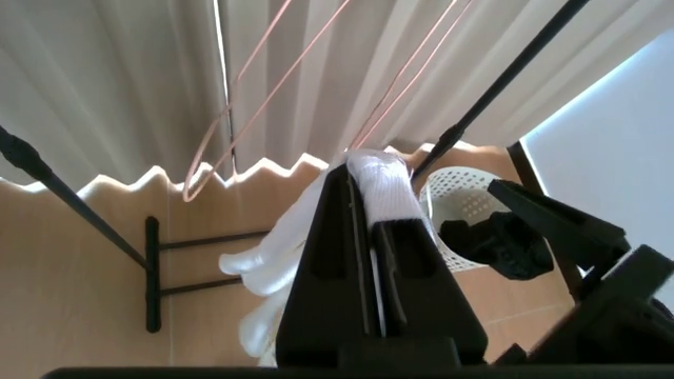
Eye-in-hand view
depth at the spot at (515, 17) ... 3.1 ft
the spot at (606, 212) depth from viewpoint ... 4.5 ft
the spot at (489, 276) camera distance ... 4.9 ft
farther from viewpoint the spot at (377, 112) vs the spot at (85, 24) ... the spot at (377, 112)
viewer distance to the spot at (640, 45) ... 3.9 ft
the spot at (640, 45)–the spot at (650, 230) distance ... 2.1 ft
